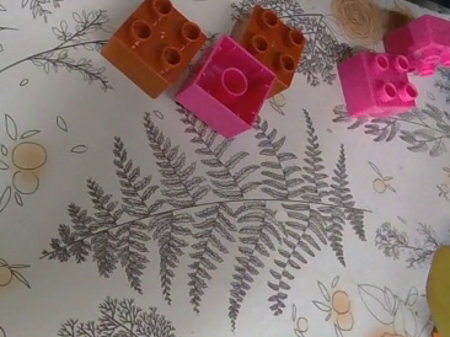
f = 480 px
Operator: Sweeping across the image from its right edge, which of the orange-brown lego located at (155,44) or the pink brick located at (226,90) would the gripper draw level with first?
Robot: the pink brick
Operator: If things can only be pushed rightward in the camera's view, which of the orange-brown lego located at (155,44) or the pink brick located at (226,90) should be pushed to widen the gap between them?
Robot: the pink brick
